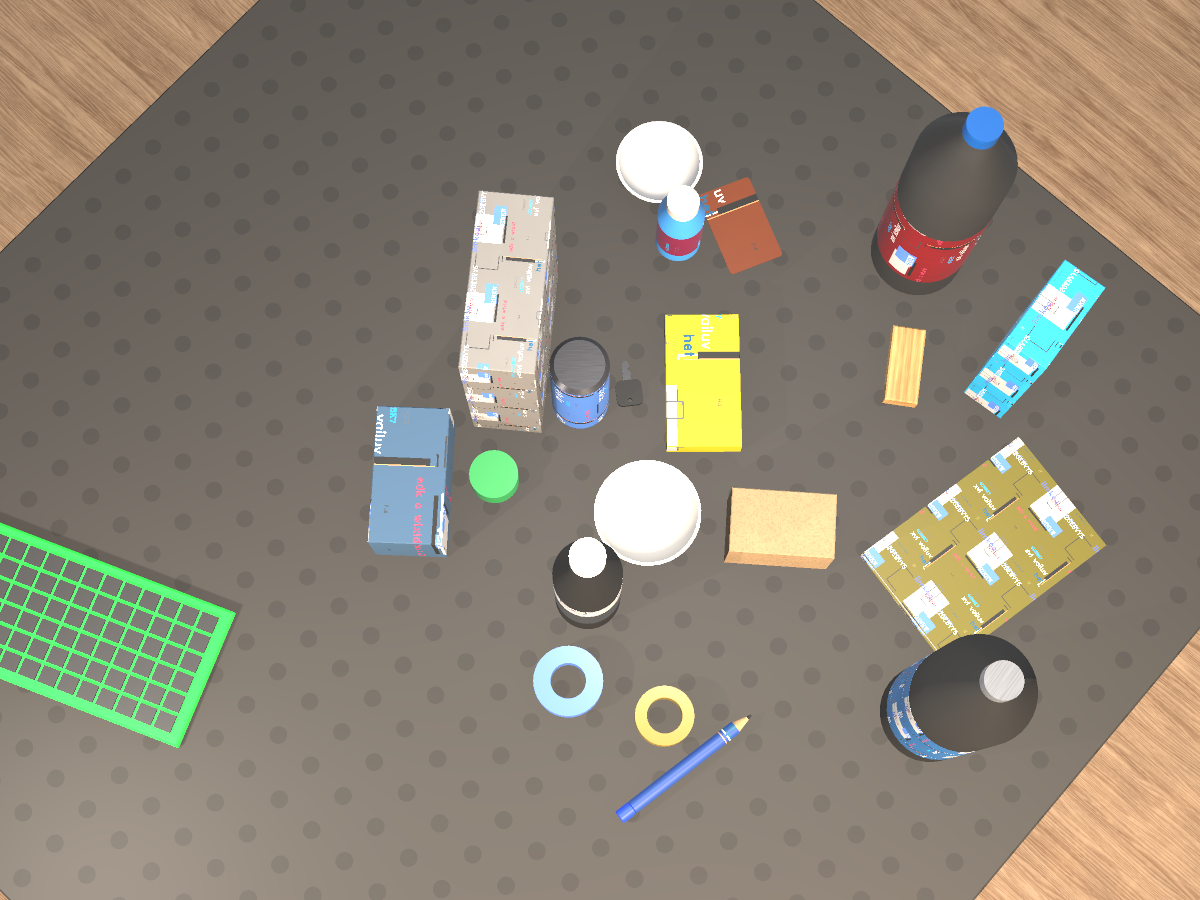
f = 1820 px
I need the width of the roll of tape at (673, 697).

About 5 centimetres.

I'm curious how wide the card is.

About 5 centimetres.

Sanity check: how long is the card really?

About 8 centimetres.

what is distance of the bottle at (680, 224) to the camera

About 166 centimetres.

